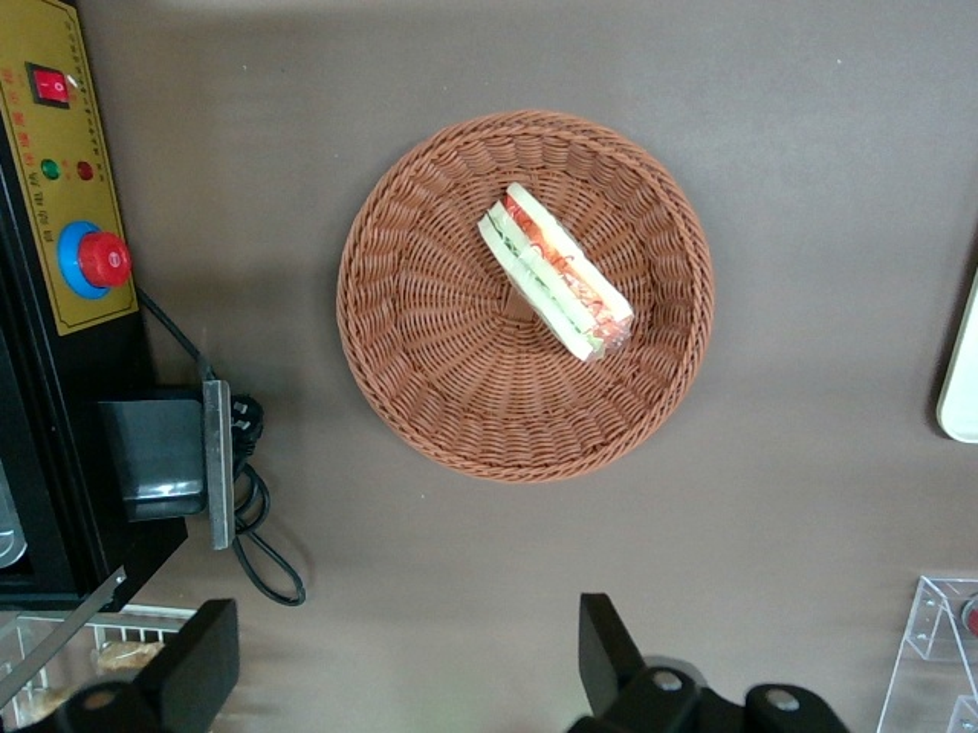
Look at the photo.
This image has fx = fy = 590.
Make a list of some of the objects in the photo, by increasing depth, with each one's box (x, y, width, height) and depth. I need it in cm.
wrapped sandwich: [478, 183, 156, 179], 41.5 cm
brown wicker basket: [338, 111, 374, 372], 51.4 cm
wrapped sandwich: [96, 640, 68, 33], 62.0 cm
clear acrylic stand: [877, 576, 101, 157], 62.6 cm
white wire basket: [0, 605, 194, 125], 65.1 cm

